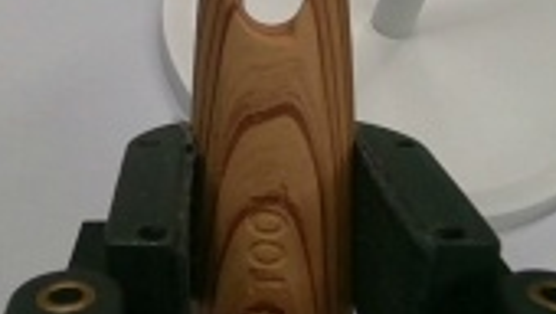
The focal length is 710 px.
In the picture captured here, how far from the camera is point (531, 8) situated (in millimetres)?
360

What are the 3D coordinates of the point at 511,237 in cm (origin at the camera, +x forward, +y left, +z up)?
(28.4, -8.8, -3.0)

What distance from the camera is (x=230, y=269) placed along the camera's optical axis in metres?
0.094

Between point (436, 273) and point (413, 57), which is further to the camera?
point (413, 57)

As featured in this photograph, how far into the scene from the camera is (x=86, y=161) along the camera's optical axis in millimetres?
269

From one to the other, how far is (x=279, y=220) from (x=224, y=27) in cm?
2.7

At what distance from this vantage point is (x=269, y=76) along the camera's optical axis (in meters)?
0.095

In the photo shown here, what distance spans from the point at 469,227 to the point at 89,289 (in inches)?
1.64

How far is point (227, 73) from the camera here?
0.311 ft

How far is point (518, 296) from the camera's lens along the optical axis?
74 mm

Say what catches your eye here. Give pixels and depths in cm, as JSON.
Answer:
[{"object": "wooden handle", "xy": [273, 178], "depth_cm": 9.4}]

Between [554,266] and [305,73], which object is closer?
[305,73]

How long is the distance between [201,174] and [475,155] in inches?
8.60

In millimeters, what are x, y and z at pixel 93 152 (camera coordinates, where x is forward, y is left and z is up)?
(272, 73, 2)

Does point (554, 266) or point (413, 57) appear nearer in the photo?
point (554, 266)

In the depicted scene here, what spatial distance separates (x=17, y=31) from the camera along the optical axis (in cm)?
30.4

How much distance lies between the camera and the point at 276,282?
9.3cm

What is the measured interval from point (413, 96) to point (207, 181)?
23.1 centimetres
